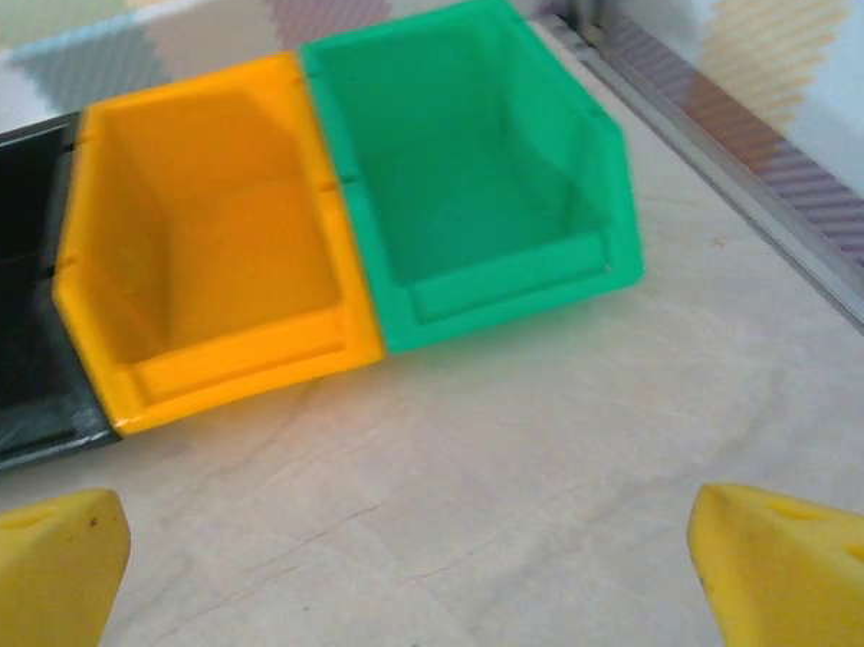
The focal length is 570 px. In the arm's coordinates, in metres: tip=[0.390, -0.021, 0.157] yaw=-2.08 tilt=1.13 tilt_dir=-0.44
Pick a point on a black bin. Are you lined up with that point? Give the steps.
Black bin: pixel (2, 317)
Where the gripper would land if it went straight down: (459, 641)
Offset right in the picture ≈ -0.259 m
Offset up in the picture ≈ 0.170 m
Picture right, in the arm's axes = (cos(yaw), sin(yaw)) = (cos(-2.08), sin(-2.08)) = (-0.487, -0.873)
Picture up, in the arm's axes = (-sin(yaw), cos(yaw)) = (0.873, -0.487)
Move = offset right × picture right + offset up × picture up = -0.259 × (-0.487, -0.873) + 0.170 × (0.873, -0.487) = (0.275, 0.143) m
Target = tip + move = (0.390, -0.021) + (0.275, 0.143) = (0.665, 0.122) m
Distance to move = √(0.275² + 0.143²) = 0.310 m
Lined up (within 0.02 m)? 0.310 ≥ 0.02, so no
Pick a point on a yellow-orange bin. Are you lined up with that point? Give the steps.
Yellow-orange bin: pixel (203, 245)
Where the gripper would land if it went straight down: (459, 641)
Offset right in the picture ≈ -0.140 m
Offset up in the picture ≈ 0.209 m
Picture right, in the arm's axes = (cos(yaw), sin(yaw)) = (cos(-2.08), sin(-2.08)) = (-0.487, -0.873)
Picture up, in the arm's axes = (-sin(yaw), cos(yaw)) = (0.873, -0.487)
Move = offset right × picture right + offset up × picture up = -0.140 × (-0.487, -0.873) + 0.209 × (0.873, -0.487) = (0.251, 0.020) m
Target = tip + move = (0.390, -0.021) + (0.251, 0.020) = (0.641, -0.001) m
Distance to move = √(0.251² + 0.020²) = 0.252 m
Lined up (within 0.02 m)? 0.252 ≥ 0.02, so no
